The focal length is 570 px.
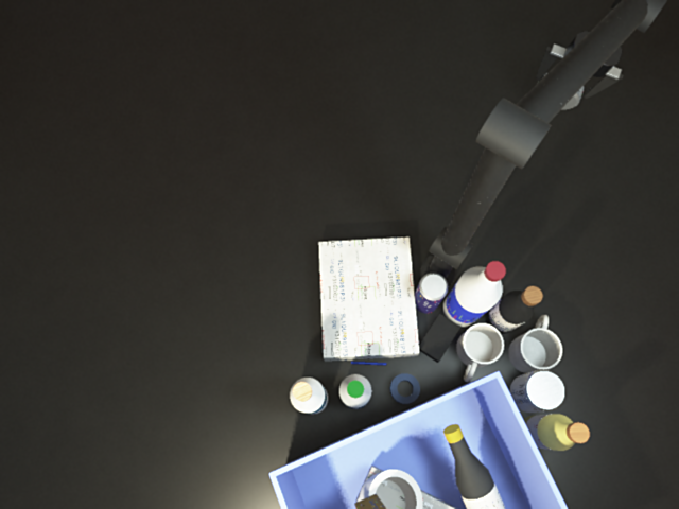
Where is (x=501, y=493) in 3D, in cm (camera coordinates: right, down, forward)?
(30.4, 45.0, 107.0)

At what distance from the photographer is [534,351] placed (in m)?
1.143

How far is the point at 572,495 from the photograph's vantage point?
1.068m

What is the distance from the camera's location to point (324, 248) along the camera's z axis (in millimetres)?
1163

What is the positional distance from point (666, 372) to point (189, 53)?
4.155ft

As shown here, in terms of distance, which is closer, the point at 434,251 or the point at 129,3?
the point at 434,251

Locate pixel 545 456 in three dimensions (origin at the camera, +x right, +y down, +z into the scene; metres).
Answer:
(0.395, 0.387, 1.089)

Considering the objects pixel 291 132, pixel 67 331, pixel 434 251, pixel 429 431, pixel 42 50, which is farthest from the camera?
pixel 42 50

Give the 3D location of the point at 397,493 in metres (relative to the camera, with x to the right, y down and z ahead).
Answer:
(0.103, 0.428, 1.016)

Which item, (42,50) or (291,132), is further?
(42,50)

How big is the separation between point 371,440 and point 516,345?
335mm

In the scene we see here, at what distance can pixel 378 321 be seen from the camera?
3.664ft

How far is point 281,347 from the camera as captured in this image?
45.80 inches

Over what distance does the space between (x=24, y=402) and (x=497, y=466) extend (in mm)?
942

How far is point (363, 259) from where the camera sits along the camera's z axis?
1.154 m

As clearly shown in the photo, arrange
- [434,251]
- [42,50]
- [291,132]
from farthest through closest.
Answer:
[42,50] → [291,132] → [434,251]

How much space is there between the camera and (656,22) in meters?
1.362

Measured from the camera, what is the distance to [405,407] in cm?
112.2

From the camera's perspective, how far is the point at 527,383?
1023 mm

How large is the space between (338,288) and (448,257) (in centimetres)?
24.5

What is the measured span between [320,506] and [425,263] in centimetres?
51.3

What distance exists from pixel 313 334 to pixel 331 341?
72 millimetres
